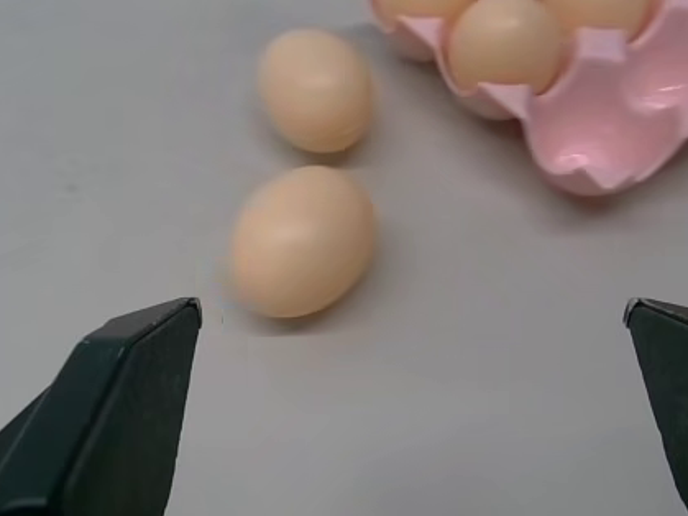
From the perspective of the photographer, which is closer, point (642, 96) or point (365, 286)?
point (365, 286)

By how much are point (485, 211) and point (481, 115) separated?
0.121 feet

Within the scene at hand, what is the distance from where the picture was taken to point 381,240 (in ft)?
0.68

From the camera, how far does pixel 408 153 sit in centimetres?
23.3

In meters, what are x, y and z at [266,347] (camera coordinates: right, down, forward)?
(-0.022, 0.025, 0.183)

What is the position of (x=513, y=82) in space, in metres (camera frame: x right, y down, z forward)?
(0.055, -0.057, 0.212)

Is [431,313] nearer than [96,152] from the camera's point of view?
Yes

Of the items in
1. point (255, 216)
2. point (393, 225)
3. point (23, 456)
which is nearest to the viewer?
point (23, 456)

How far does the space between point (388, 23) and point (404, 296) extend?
0.354ft

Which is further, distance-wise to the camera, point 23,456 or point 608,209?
point 608,209

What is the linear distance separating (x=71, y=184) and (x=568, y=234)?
0.545 ft

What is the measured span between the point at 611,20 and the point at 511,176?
6.5cm

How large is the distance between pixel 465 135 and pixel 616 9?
6.7cm

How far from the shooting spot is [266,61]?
0.706ft

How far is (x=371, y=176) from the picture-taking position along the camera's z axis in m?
0.23

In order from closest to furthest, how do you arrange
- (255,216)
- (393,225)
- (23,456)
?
(23,456) < (255,216) < (393,225)

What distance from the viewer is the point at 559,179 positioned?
0.680 ft

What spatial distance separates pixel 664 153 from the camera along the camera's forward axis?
0.665 feet

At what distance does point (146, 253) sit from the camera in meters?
0.20

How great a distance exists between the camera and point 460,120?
244mm

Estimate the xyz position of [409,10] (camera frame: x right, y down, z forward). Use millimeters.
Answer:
(23, -87, 232)

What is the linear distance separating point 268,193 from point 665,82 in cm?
15.7

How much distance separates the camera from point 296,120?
211 millimetres
